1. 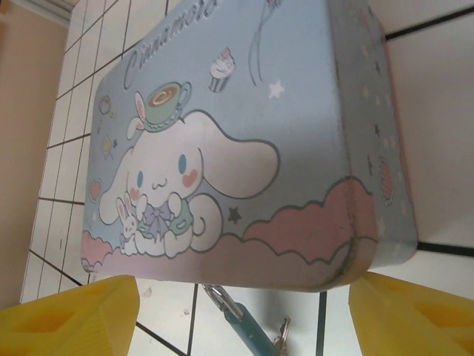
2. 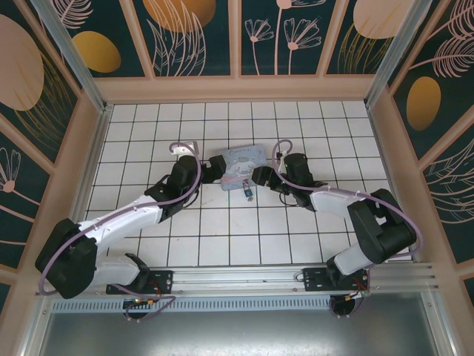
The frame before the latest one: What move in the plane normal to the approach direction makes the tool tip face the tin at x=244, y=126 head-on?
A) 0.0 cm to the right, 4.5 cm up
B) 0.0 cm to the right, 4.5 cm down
A
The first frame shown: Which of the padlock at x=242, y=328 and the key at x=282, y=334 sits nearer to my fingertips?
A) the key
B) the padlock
B
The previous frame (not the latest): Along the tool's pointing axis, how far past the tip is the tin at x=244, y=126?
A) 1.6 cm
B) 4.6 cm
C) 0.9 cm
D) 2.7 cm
D
